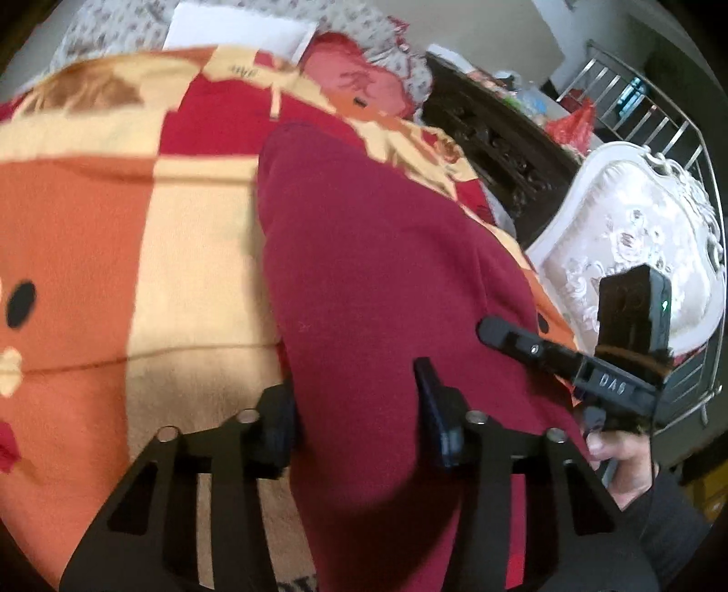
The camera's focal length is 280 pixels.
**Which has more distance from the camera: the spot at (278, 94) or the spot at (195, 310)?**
The spot at (278, 94)

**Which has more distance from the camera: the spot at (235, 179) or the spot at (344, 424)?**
The spot at (235, 179)

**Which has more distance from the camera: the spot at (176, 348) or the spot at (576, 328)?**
The spot at (576, 328)

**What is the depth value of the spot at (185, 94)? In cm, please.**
23.3 centimetres

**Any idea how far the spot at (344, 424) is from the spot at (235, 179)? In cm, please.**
16.4 centimetres

